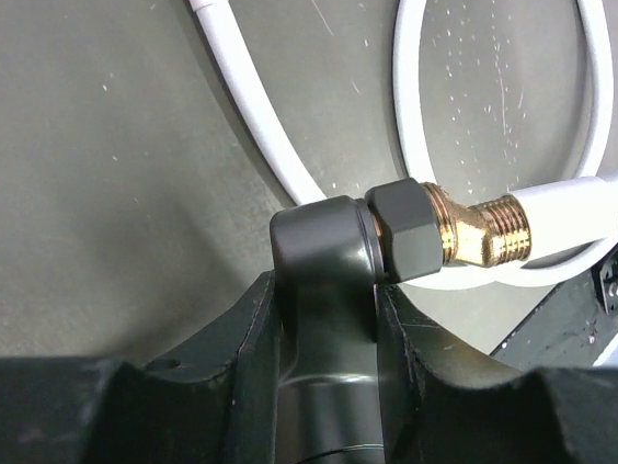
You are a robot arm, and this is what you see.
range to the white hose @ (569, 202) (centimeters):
12.2
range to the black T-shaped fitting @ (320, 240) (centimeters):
11.4
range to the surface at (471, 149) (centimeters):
28.4
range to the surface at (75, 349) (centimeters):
18.4
